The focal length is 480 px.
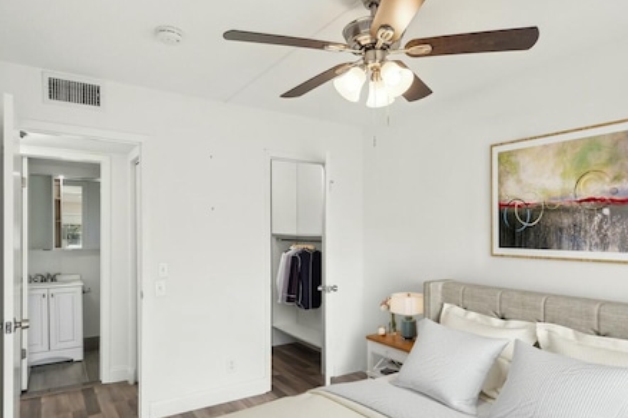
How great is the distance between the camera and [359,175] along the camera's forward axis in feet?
15.5

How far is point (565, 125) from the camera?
291 cm

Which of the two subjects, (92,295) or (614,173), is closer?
(614,173)

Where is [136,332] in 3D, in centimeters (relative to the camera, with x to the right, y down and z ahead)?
(-159, 111, 436)

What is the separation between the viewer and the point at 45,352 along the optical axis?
16.2 ft

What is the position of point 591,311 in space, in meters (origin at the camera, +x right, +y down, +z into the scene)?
(1.51, 0.55, 2.60)

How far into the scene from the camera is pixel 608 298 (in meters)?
2.70

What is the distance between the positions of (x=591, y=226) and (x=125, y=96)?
3197 millimetres

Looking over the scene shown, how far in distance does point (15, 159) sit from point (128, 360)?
253 centimetres

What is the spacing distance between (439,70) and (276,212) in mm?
3059

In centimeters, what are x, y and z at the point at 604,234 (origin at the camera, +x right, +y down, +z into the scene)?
(165, 14, 271)

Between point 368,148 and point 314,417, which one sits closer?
point 314,417

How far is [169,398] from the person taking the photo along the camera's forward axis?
367 centimetres

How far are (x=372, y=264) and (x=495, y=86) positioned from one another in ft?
6.50

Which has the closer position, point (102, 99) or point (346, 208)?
point (102, 99)

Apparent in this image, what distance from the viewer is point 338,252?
14.8 feet

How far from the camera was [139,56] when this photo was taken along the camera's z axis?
2888mm

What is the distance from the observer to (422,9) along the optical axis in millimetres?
2244

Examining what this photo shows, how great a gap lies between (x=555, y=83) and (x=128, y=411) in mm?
3853

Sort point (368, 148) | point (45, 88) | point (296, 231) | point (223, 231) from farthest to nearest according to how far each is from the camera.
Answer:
point (296, 231)
point (368, 148)
point (223, 231)
point (45, 88)

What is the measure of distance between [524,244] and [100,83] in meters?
3.10

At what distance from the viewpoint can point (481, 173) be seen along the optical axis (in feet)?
11.3

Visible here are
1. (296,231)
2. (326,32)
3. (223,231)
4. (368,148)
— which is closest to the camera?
(326,32)
